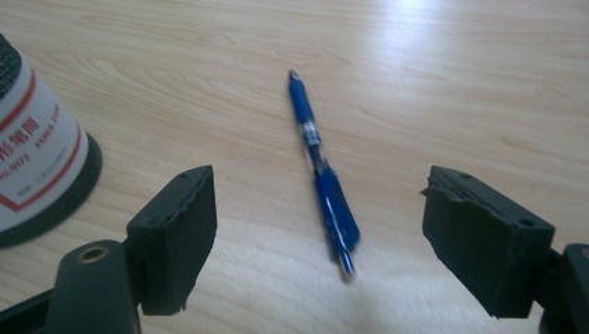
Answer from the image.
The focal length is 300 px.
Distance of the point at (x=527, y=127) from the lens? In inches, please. 7.8 in
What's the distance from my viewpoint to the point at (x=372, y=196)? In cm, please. 17.1 cm
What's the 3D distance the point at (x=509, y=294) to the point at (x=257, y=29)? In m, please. 0.262 m
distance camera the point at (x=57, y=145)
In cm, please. 14.9 cm
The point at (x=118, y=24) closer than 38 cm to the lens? yes
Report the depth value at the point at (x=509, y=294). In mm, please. 68 mm
